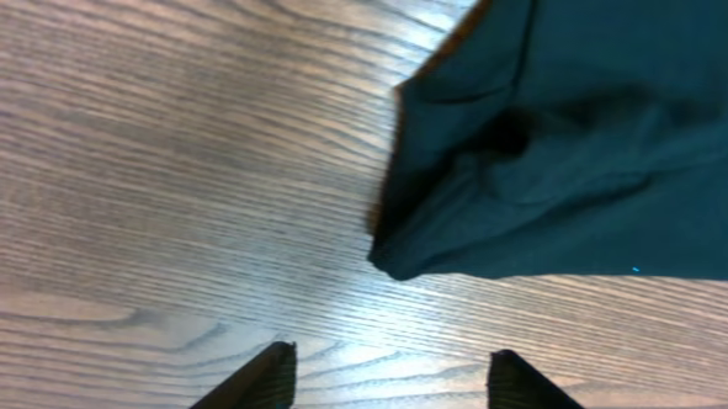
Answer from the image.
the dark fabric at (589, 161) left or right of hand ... right
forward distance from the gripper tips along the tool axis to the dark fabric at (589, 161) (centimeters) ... 9.0
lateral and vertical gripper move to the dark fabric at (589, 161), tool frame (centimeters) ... 8.2 to the right and 2.2 up
